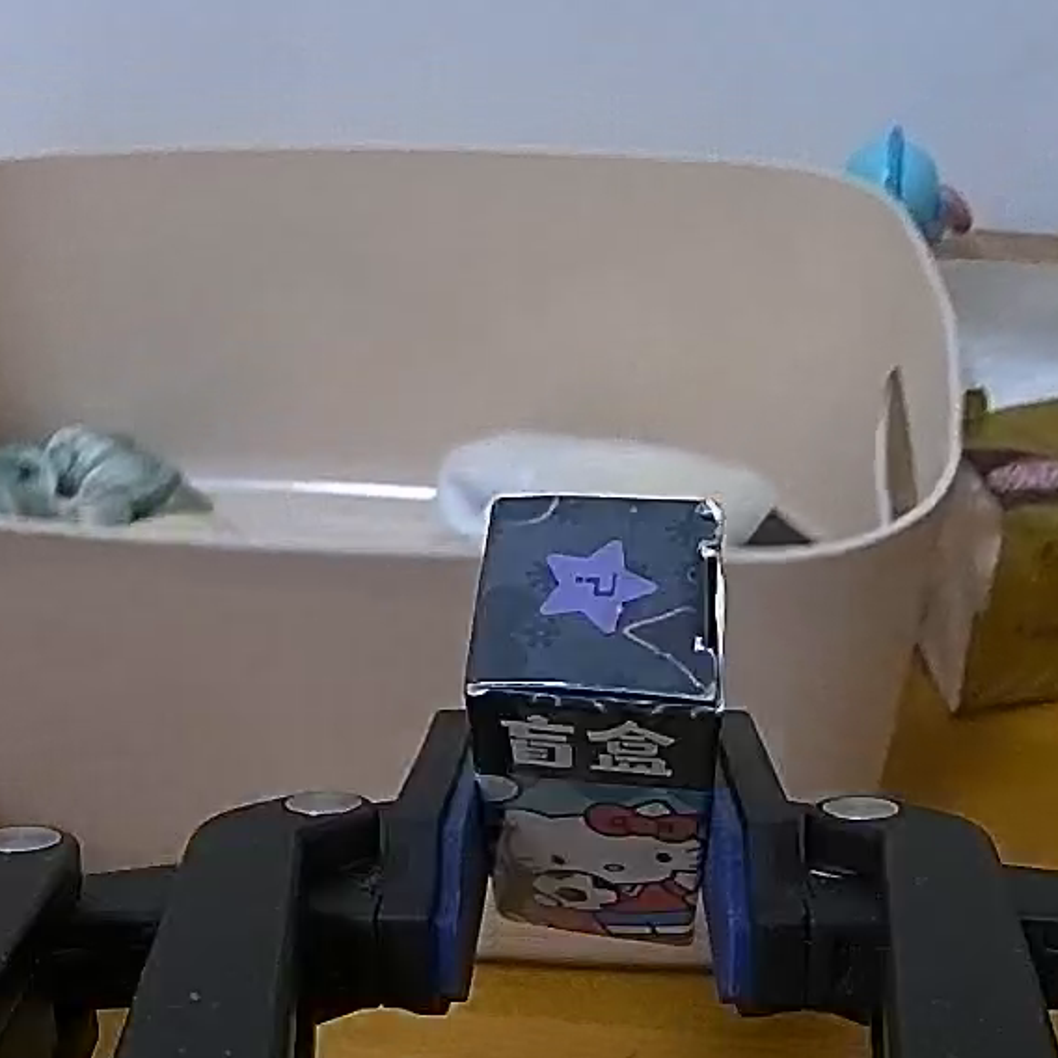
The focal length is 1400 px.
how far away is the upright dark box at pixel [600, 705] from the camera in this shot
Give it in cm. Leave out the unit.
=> 11.1
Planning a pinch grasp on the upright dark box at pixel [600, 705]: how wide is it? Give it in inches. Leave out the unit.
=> 0.8
